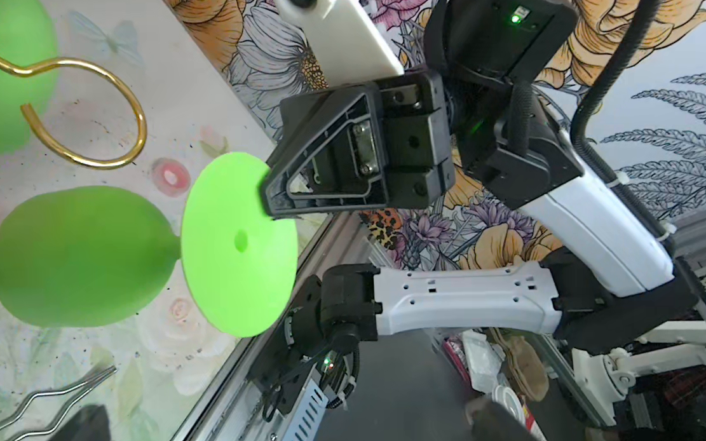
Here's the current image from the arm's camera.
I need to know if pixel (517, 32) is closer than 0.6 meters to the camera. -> Yes
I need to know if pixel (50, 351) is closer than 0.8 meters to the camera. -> Yes
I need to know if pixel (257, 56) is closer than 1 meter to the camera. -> Yes
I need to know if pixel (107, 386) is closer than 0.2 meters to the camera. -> No
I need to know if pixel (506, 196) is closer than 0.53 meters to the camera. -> Yes
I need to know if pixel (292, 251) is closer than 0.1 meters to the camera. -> No
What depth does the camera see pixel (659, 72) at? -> 0.627 meters
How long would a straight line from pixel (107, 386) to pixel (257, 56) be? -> 0.586 meters
